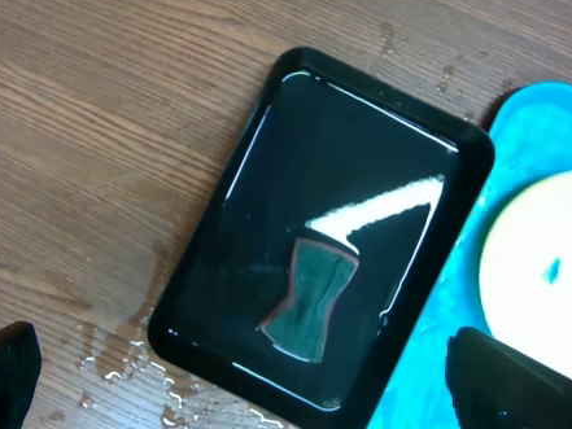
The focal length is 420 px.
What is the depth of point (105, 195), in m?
0.37
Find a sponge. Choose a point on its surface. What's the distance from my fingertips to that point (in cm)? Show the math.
Where the fingertips would meet: at (240, 346), depth ≈ 9.5 cm
Sponge: at (314, 301), depth ≈ 35.9 cm
Forward = object depth - fingertip depth = 35.9 - 9.5 = 26.4 cm
Right of the fingertips ≈ 6.0 cm
Down from the fingertips ≈ 5.5 cm
Total distance = √(forward² + right² + down²) = √(26.4² + 6.0² + 5.5²) = 27.6 cm
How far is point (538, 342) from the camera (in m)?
0.35
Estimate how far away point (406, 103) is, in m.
0.34
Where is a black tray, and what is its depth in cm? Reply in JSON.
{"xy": [346, 183], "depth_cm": 36.0}
